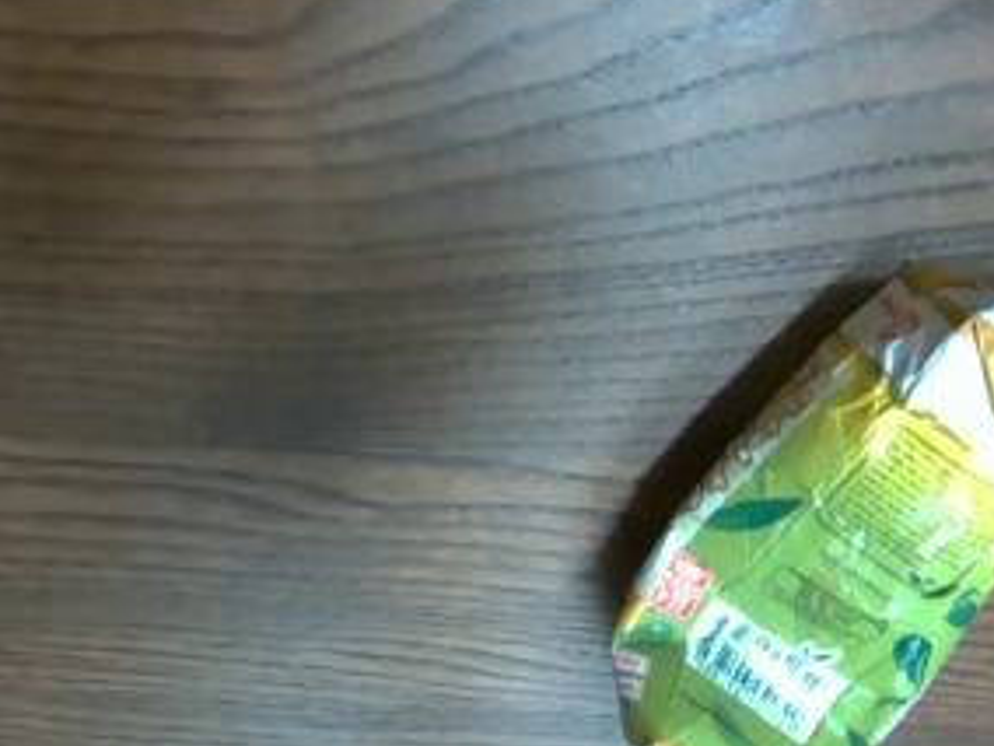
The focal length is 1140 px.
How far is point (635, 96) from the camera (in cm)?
25.7
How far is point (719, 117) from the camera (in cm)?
25.9
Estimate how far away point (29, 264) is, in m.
0.27
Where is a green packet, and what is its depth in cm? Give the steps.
Location: (820, 572)
Edges: (731, 452), (960, 635)
Span in the image = √((960 - 731)² + (635 - 452)²) = 293 px
Real span ≈ 6.4 cm
Distance from the camera = focal length · real span / span in the image = 1140 · 6.4 / 293 = 24.9 cm
